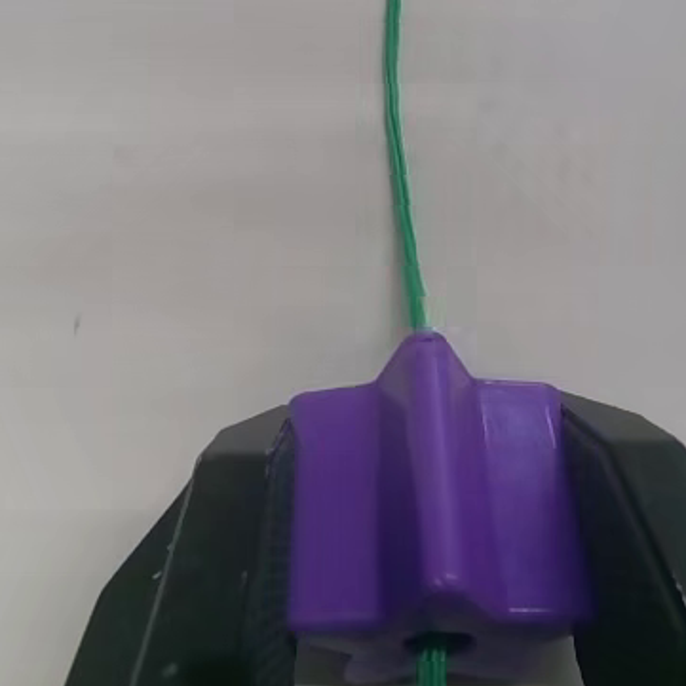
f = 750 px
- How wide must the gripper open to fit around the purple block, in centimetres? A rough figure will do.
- Approx. 3 centimetres.
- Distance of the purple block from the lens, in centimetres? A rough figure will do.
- Approx. 7 centimetres.
